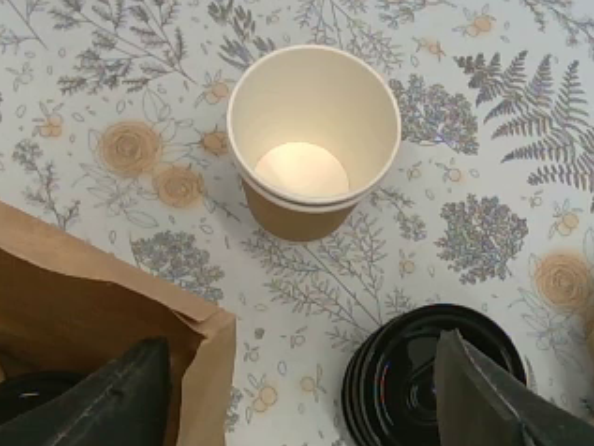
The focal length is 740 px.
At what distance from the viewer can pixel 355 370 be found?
0.391m

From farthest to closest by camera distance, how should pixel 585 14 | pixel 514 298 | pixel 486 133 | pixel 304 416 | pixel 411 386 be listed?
pixel 585 14, pixel 486 133, pixel 514 298, pixel 304 416, pixel 411 386

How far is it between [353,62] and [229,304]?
0.159 metres

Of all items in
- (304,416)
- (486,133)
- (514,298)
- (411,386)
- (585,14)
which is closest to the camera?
(411,386)

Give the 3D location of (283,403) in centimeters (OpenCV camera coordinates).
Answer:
(-0.8, 10.5, 42.3)

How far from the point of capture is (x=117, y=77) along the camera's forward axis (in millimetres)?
491

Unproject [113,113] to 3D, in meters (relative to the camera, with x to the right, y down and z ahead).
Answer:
(-0.119, -0.070, 0.482)

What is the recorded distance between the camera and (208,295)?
443mm

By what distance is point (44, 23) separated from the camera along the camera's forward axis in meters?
0.502

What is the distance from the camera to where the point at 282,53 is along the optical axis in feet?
1.255

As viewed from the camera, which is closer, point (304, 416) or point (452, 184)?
point (304, 416)

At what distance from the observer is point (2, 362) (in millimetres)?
394

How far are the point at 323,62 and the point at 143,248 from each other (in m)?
0.158

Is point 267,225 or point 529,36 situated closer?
point 267,225

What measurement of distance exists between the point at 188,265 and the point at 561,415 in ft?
1.189

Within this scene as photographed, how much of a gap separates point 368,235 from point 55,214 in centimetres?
19.3

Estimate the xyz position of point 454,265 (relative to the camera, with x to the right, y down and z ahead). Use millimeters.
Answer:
(99, 27, 461)

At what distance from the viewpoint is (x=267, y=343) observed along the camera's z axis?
434mm

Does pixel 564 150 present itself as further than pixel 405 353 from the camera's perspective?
Yes

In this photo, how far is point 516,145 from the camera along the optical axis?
0.496 metres

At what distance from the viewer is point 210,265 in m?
0.450

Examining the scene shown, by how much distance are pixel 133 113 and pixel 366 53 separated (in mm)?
162

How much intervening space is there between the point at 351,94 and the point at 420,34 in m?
0.147
